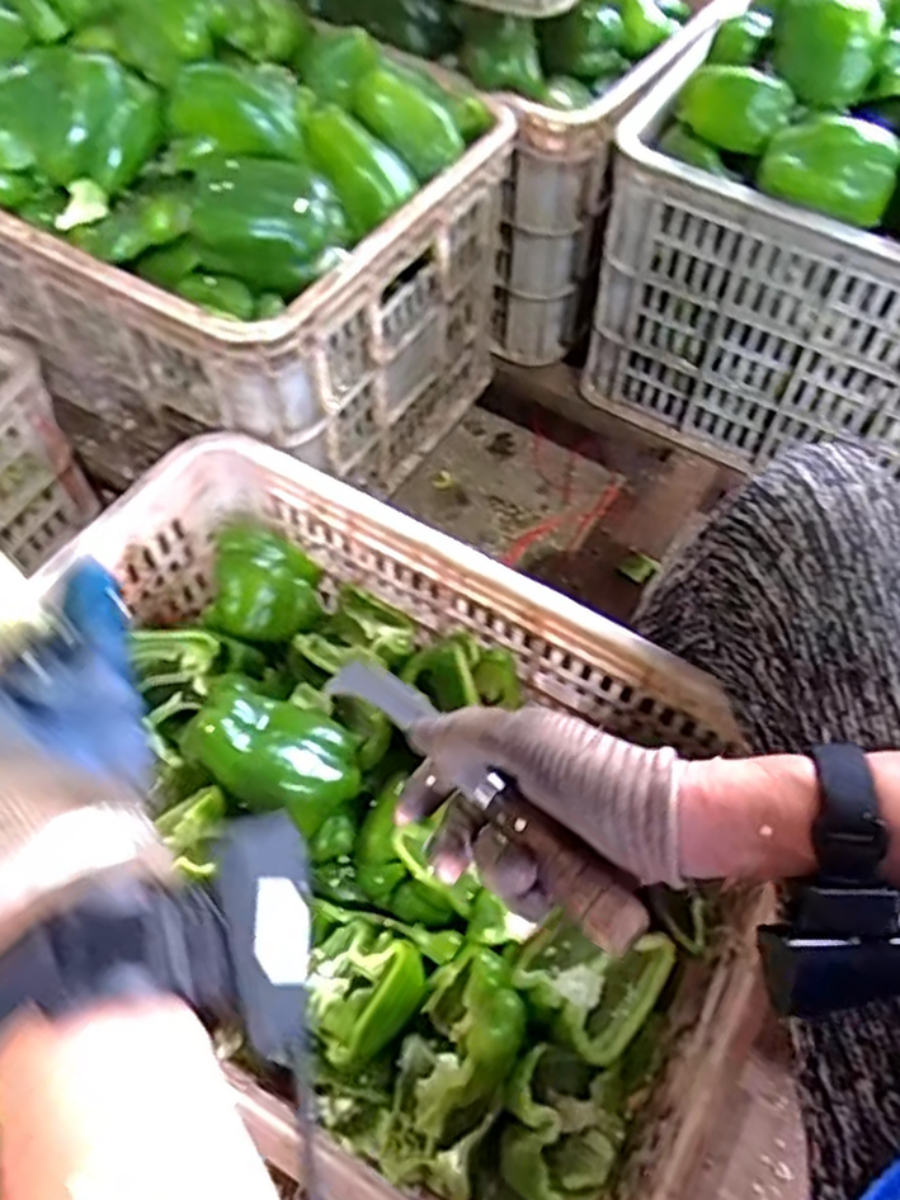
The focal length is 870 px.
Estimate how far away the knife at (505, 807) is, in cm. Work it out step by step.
Edges: (346, 663), (639, 937)
Real size parallel to the image plane ≈ 18.8 cm
Size in the image = sqrt((639 - 346)^2 + (937 - 663)^2) = 401 px
Depth = focal length * real size / size in the image = 870 * 18.8 / 401 = 40.8 cm
